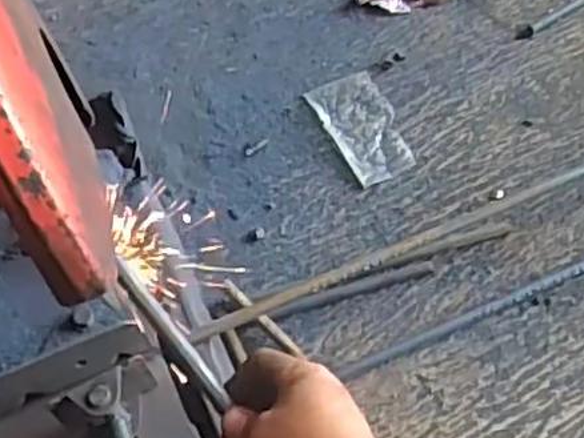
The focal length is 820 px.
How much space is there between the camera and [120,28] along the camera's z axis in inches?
39.88

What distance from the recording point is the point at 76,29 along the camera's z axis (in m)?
1.022

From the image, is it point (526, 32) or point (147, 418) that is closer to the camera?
point (147, 418)

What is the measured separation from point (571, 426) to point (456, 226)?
201 millimetres

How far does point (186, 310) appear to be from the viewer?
719 mm

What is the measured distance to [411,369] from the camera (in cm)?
74.9

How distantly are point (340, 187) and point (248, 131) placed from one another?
0.126 m

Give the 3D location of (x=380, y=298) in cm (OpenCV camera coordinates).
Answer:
(8.5, 7.6, 78.7)

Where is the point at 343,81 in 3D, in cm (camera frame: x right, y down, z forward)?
(5.8, -15.5, 92.9)

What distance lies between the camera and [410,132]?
0.881 m

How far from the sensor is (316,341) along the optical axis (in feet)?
2.523

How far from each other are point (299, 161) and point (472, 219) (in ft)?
0.672

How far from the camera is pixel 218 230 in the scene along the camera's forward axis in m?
0.842

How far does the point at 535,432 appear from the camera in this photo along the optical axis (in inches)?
27.93

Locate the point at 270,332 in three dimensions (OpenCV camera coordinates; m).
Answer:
(-0.020, 0.104, 0.760)

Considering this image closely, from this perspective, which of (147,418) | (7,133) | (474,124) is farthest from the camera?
(474,124)

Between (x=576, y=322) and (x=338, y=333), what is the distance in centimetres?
22.1

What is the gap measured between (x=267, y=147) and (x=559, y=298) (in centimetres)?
34.2

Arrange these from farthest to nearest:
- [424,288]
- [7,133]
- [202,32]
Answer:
[202,32], [424,288], [7,133]

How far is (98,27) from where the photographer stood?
3.342 feet

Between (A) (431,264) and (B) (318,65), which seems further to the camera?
(B) (318,65)

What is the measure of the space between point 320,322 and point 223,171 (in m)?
0.208

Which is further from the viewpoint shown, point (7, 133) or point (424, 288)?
point (424, 288)
